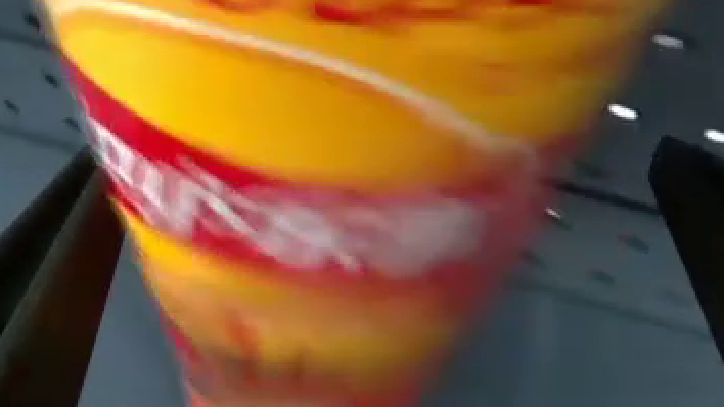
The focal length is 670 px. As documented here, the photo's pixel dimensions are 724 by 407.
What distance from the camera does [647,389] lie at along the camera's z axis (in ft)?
0.839

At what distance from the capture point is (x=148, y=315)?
9.68 inches

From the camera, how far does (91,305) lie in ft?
0.322

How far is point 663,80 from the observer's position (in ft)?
0.555

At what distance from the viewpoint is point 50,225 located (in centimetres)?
9.3

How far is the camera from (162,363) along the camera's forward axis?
0.780 feet

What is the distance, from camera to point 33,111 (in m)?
0.268

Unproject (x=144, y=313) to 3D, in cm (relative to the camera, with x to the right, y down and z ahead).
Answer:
(-8.0, 4.0, 24.6)

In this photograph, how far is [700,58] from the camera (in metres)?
0.160

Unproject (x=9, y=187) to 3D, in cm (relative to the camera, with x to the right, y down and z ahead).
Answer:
(-14.6, -0.7, 27.4)

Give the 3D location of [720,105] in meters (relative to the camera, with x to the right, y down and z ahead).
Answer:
(0.091, -0.025, 0.170)

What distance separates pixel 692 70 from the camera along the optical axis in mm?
164
